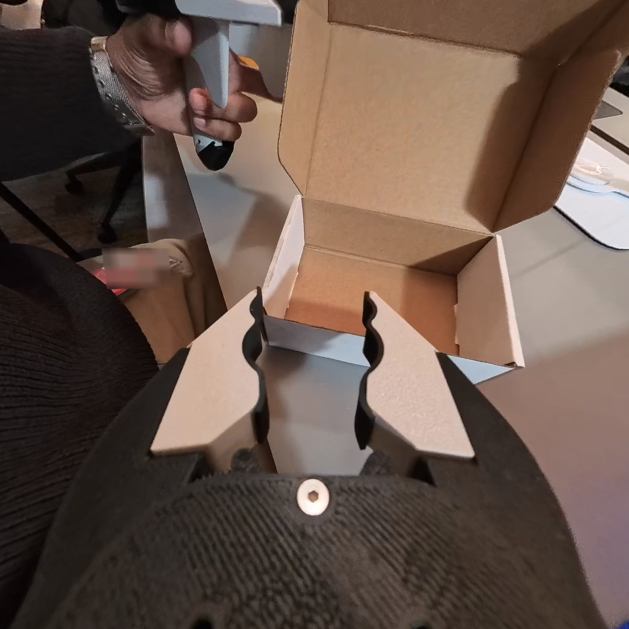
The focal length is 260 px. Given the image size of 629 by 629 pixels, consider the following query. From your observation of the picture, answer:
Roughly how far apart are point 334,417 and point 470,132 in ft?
0.70

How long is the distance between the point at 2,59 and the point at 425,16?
0.30 m

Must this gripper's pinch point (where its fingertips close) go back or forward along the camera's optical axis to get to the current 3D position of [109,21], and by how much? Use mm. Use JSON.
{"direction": "forward", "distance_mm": 61}

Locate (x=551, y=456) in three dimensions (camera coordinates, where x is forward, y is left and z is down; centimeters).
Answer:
(17.6, -15.8, 9.4)

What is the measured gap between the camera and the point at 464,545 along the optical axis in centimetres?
4.4

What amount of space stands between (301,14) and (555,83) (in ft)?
0.52

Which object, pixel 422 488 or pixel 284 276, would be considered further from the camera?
pixel 284 276

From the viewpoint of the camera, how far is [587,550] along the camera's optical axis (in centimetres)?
15.3

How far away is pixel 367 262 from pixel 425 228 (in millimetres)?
57

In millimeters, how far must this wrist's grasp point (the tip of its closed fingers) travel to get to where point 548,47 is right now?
197

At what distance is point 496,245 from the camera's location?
19.2cm

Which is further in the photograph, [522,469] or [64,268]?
[64,268]

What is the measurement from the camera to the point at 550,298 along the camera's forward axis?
0.788ft

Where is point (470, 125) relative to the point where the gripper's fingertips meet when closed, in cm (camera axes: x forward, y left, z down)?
(2.5, -10.5, -11.3)

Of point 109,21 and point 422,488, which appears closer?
point 422,488

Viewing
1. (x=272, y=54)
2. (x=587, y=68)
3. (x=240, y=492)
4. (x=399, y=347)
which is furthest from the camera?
(x=272, y=54)

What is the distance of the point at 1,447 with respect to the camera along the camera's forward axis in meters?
0.13

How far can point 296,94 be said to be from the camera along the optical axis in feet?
0.53

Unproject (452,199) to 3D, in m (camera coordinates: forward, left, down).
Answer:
(0.194, -0.102, -0.084)

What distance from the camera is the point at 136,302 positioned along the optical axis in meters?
0.29

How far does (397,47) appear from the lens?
0.17 metres

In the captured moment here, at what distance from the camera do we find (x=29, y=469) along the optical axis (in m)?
0.14

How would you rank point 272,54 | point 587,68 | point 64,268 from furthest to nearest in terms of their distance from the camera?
point 64,268 → point 272,54 → point 587,68

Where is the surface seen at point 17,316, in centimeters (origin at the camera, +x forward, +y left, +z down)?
(16.5, 18.5, 0.2)

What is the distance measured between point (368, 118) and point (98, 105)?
0.773ft

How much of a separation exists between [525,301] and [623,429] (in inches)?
4.31

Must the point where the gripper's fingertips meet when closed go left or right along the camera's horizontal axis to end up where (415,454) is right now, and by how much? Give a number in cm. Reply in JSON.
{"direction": "right", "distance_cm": 2.4}
